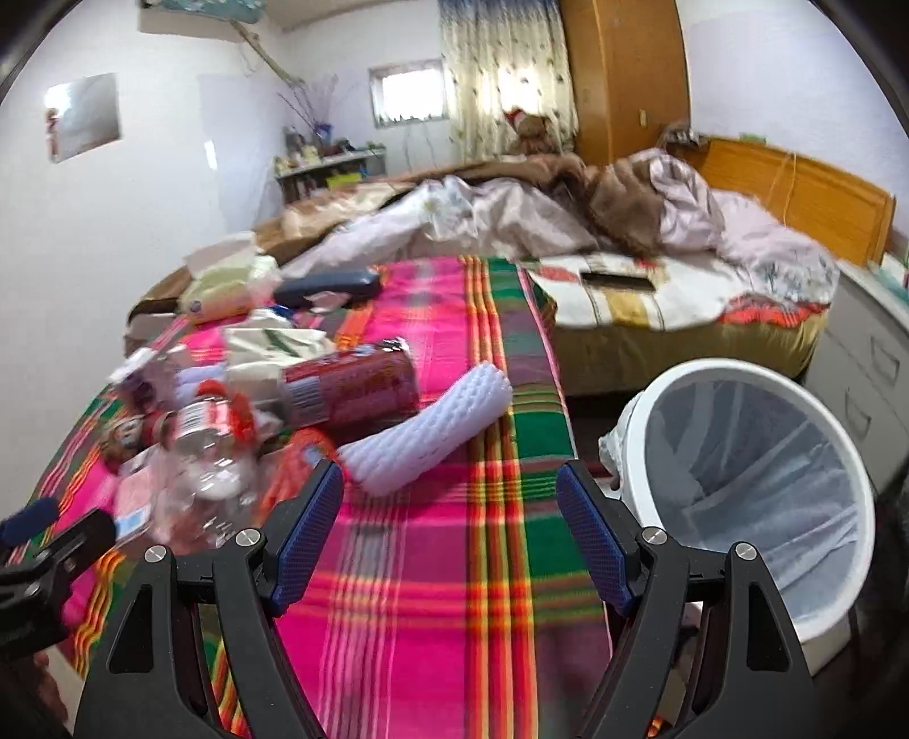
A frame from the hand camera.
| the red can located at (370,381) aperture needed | 4.6 cm |
